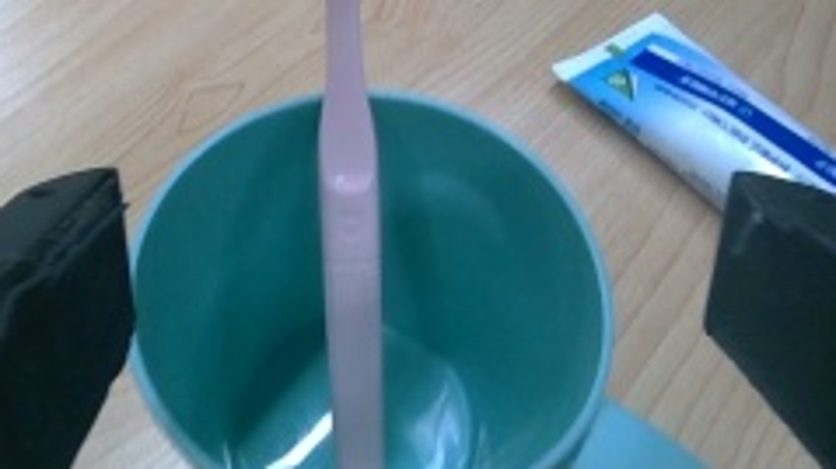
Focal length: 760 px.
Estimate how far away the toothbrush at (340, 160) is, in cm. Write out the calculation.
Physical size ≈ 1.1 cm
Edges: (319, 161), (375, 160)
Size in pixels = √((375 - 319)² + (161 - 160)²) = 56 px
Depth = focal length · physical size / size in pixels = 760 · 1.1 / 56 = 14.9 cm
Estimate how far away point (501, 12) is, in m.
0.31
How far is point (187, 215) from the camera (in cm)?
15.4
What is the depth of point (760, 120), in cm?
26.0
